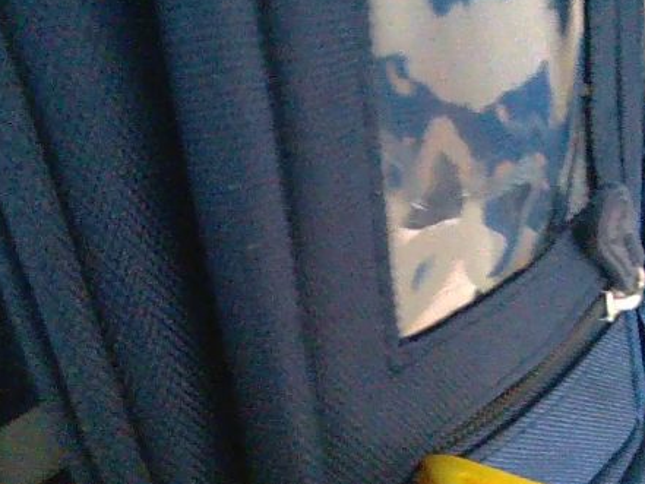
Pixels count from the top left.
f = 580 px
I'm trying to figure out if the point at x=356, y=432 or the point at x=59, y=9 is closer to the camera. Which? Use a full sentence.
Measured from the camera, the closer of the point at x=356, y=432 and the point at x=59, y=9 is the point at x=59, y=9.

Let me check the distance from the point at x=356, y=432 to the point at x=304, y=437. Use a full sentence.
Between the point at x=356, y=432 and the point at x=304, y=437, the distance is 1.4cm.

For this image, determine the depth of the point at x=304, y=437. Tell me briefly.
The point at x=304, y=437 appears at a camera distance of 6.4cm.

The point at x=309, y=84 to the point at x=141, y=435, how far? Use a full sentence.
The actual distance between the point at x=309, y=84 and the point at x=141, y=435 is close to 4.2cm.

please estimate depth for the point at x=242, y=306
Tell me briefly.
The point at x=242, y=306 sits 6.0cm from the camera.

